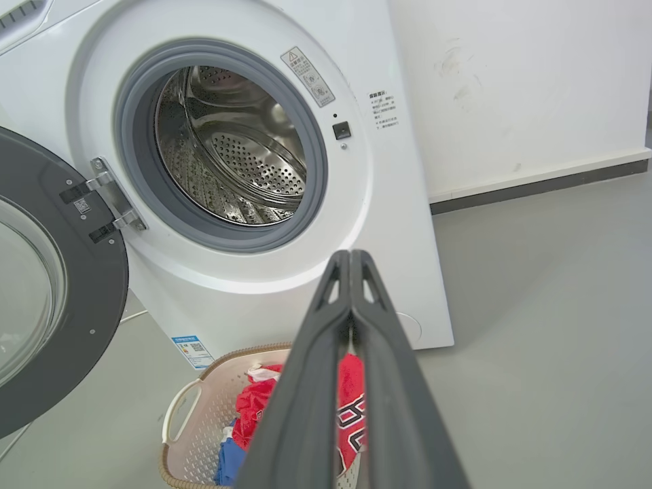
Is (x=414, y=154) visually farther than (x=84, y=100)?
No

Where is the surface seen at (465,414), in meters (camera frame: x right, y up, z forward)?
(0.241, -0.295, 0.563)

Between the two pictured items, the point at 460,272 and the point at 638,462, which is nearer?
the point at 638,462

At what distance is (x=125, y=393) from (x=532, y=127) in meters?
1.36

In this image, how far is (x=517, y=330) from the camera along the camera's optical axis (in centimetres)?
66.5

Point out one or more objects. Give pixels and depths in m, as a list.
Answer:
- door [96,285]: 0.566 m

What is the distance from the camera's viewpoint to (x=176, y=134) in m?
0.83

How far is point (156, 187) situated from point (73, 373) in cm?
33.6

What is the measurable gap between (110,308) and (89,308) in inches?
1.23

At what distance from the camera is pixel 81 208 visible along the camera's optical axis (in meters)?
0.54

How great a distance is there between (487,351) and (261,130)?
0.74m

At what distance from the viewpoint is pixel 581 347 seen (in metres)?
0.59

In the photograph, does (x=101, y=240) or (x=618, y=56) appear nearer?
(x=101, y=240)

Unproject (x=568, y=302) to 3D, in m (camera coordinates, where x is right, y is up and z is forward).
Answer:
(0.516, -0.124, 0.676)

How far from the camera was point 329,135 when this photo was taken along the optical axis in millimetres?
478

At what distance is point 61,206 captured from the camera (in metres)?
0.52

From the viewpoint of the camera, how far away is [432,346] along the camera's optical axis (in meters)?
0.66

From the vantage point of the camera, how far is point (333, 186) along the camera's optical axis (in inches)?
20.46
